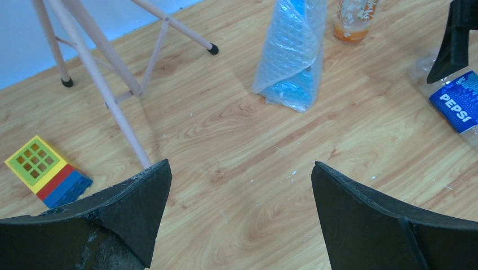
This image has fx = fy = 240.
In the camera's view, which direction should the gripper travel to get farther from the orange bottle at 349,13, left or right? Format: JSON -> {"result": "left"}
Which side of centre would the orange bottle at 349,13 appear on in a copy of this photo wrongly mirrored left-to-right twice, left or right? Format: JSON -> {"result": "right"}
